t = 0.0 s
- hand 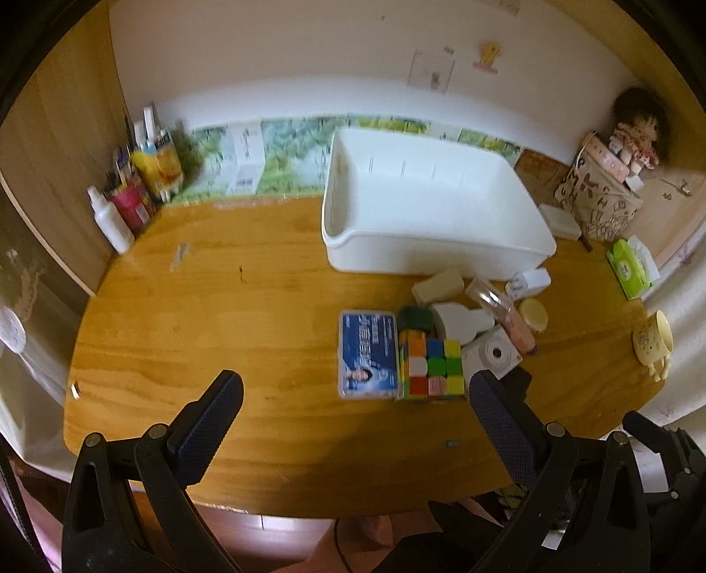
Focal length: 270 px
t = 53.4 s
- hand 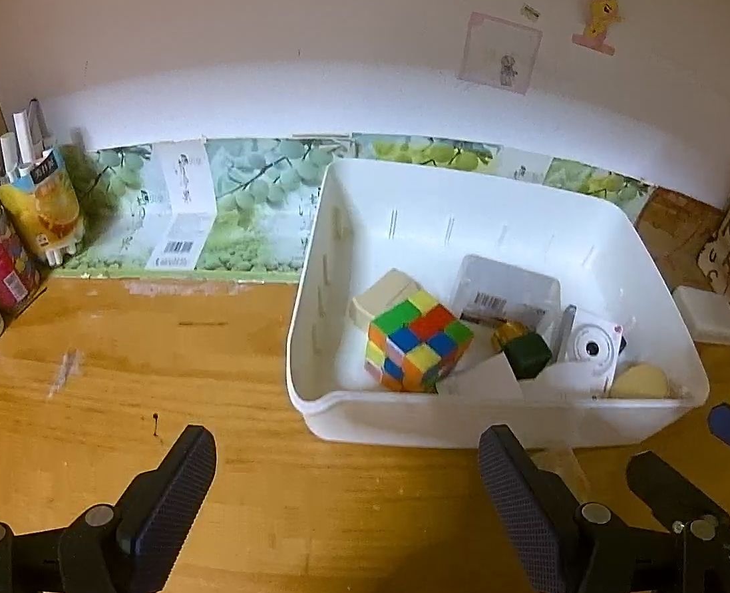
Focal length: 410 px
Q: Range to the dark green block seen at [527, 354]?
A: About 29 centimetres.
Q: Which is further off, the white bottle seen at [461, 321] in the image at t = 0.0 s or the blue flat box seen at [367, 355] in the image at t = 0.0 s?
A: The white bottle.
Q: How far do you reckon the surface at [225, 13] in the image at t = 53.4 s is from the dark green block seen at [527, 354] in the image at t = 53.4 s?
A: About 38 centimetres.
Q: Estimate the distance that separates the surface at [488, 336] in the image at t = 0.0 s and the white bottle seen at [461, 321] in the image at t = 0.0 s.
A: About 4 centimetres.
